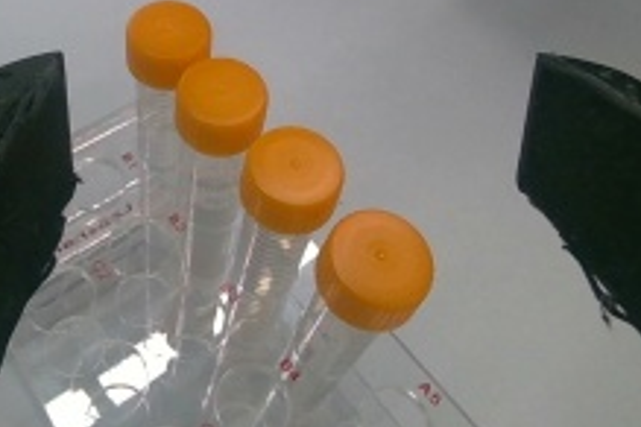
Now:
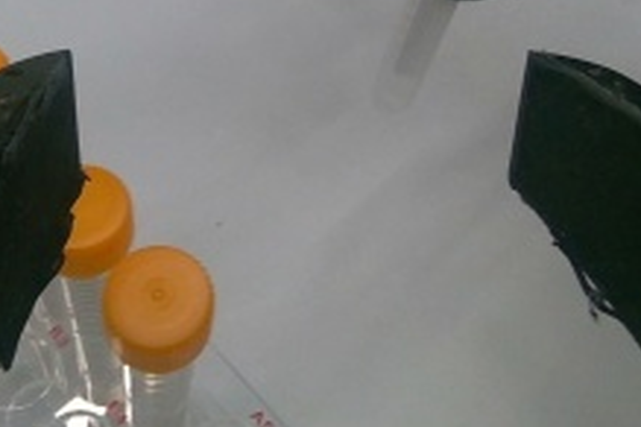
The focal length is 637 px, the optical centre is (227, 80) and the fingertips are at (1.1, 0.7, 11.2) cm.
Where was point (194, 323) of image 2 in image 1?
[416, 286]
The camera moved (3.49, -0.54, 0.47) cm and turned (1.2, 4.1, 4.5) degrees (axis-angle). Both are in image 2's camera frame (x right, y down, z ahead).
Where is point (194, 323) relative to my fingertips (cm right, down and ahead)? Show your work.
In image 1: (416, 286)
Lens distortion: small
Without the rotation = (416, 286) rotated by (-1.2, -4.1, -4.5) degrees = (384, 283)
Disparity in x = 384 - 194 = 190 px
Pixels from centre = 384 - 227 = 157 px
Depth = (focal length · move right - pixels from centre · move ahead) / disparity = (637 · 3.49 - 157 · 0.47) / 190 = (2223.13 - 73.79) / 190 = 2149.34 / 190 = 11.3 cm
Right of the camera = (x - centre x) · depth / focal length = (194 - 227) · 11.3 / 637 = -0.6 cm
Down from the camera = (y - centre y) · depth / focal length = (323 - 80) · 11.3 / 637 = 4.3 cm
Offset = (right, down, depth) - fingertips = (-0.6, 4.3, 11.3) - (1.1, 0.7, 11.2) = (-1.7, 3.6, 0.1) cm
Would the fingertips close on that exact spot? no
